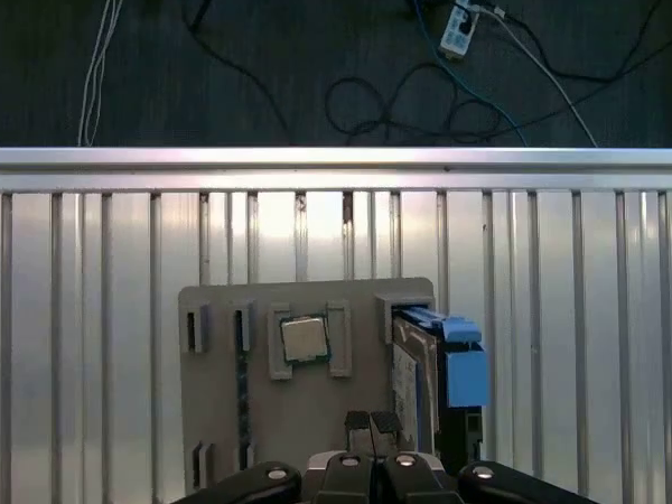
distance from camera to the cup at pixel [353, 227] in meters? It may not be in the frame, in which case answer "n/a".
n/a
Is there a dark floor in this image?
Yes.
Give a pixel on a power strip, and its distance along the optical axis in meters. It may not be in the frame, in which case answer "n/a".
[465, 19], 1.24 m
